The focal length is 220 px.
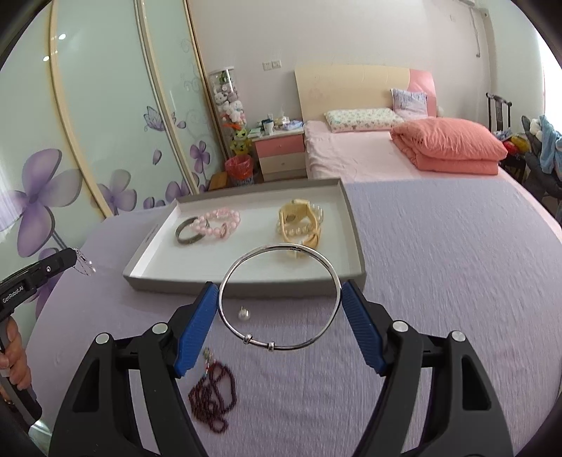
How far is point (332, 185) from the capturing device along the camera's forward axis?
359 millimetres

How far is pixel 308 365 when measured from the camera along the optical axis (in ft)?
0.547

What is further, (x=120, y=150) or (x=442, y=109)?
(x=442, y=109)

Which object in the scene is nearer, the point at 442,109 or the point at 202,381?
the point at 202,381

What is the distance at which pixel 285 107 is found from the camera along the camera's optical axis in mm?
1916

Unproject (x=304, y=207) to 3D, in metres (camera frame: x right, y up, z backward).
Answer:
(0.033, 0.029, -0.307)

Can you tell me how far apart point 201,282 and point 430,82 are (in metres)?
2.601

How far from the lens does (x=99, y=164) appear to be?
0.712 m

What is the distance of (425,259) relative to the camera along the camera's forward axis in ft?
0.746

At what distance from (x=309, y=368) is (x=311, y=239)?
0.497 ft

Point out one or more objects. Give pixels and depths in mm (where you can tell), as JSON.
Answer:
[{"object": "pearl earring", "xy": [243, 313], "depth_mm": 213}, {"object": "dark red bead string", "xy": [212, 397]}, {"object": "silver bangle", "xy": [279, 299]}]

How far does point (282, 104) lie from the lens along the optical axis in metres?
1.897

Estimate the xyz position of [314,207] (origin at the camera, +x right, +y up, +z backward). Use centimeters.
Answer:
(5.4, 3.2, -33.9)

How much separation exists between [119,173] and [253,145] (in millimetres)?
1385

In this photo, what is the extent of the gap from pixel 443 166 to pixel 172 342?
1309 millimetres

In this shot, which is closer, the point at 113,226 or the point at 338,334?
the point at 338,334

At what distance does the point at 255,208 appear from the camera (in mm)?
376

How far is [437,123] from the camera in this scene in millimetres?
912
